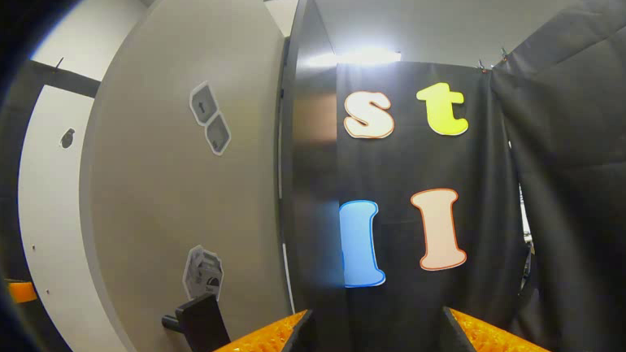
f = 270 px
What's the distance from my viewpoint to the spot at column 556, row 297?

Roughly 413 mm

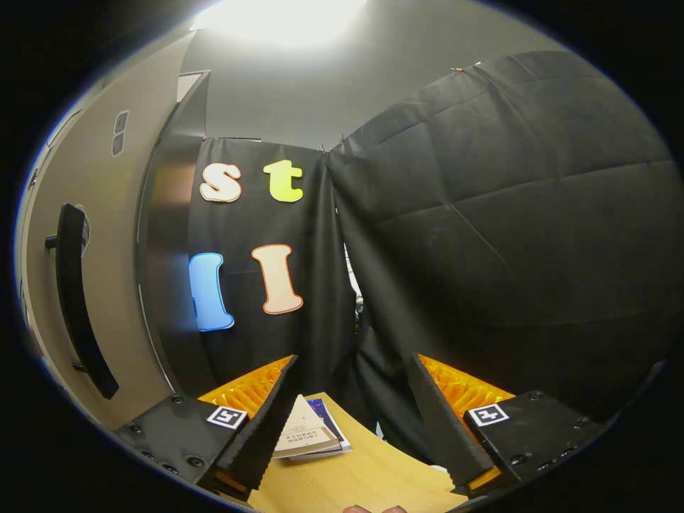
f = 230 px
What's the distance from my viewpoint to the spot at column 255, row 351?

Roughly 751 mm

